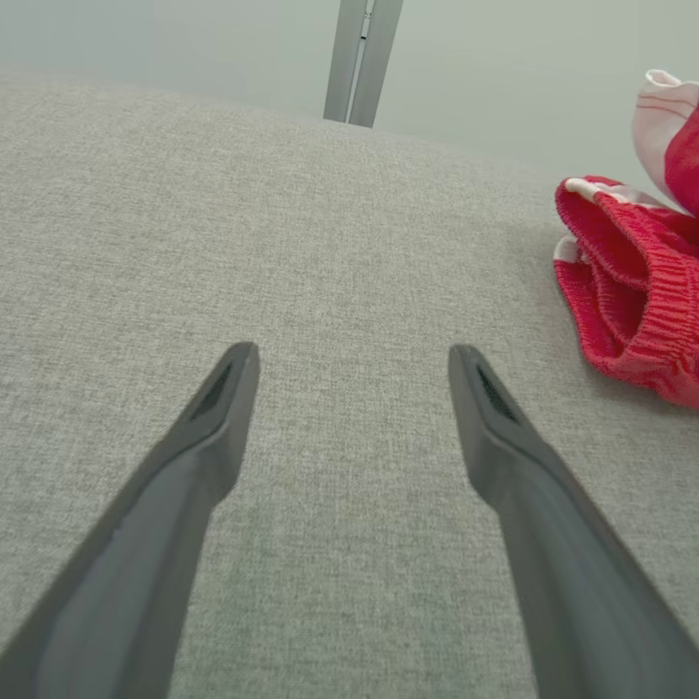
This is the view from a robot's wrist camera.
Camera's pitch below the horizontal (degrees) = 49
